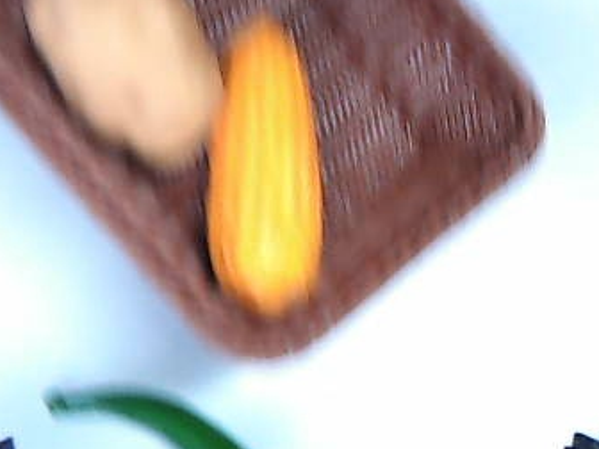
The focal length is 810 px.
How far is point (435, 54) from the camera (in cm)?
40.0
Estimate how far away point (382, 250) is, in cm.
36.9
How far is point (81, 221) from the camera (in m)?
0.461
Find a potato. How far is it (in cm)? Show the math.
Pixel: (120, 40)
Opposite edges: (63, 94), (194, 19)
Size in the image = √((194 - 63)² + (94 - 19)²) = 151 px
True size ≈ 6.4 cm
Distance = focal length × true size / size in the image = 810 × 6.4 / 151 = 34.3 cm
